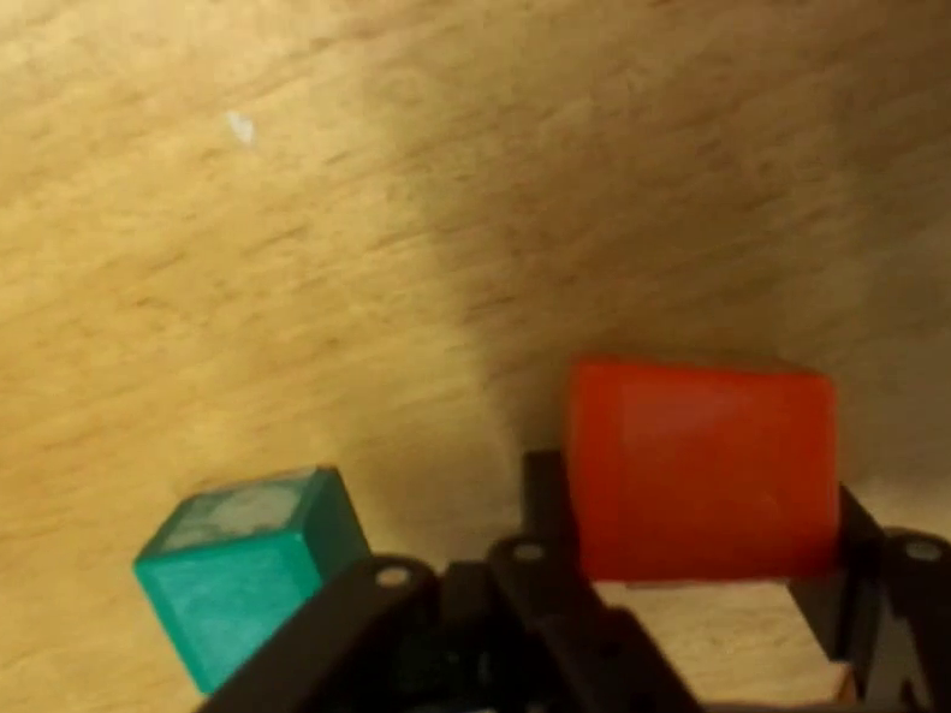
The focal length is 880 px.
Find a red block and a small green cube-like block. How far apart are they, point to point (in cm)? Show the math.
Red block: pixel (700, 449), depth ≈ 13.5 cm
Small green cube-like block: pixel (257, 539), depth ≈ 15.5 cm
Difference in the image plane ≈ 7.5 cm
Depth difference = 15.5 − 13.5 = 2.0 cm
Total distance = √(difference in the image plane² + depth difference²) = √(7.5² + 2.0²) = 7.8 cm
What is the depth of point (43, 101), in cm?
14.7
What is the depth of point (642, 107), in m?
0.141
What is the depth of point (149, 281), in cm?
16.0
